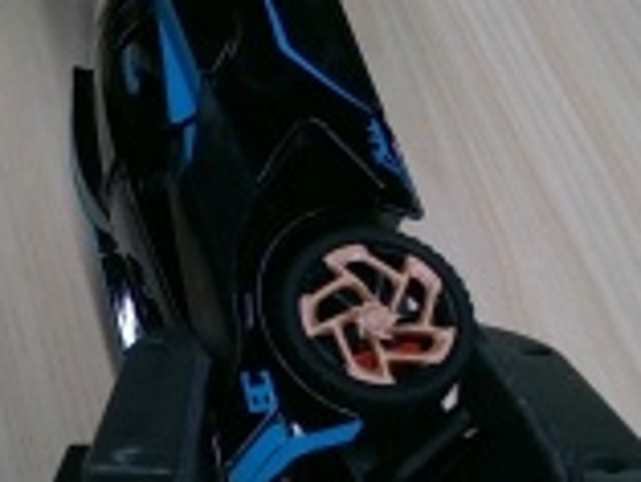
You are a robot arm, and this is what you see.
**Where along the depth axis is the spot at pixel (132, 402), counting from the camera?**
81 mm

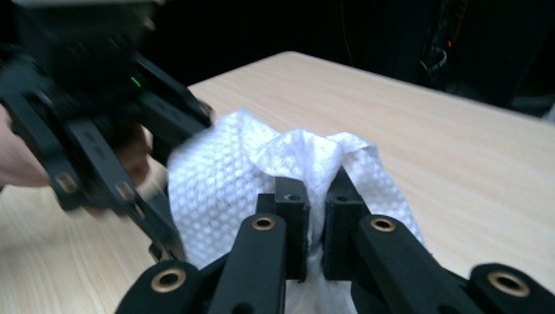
**Where along the depth axis is the spot at pixel (291, 109), counting from the camera?**
441 mm

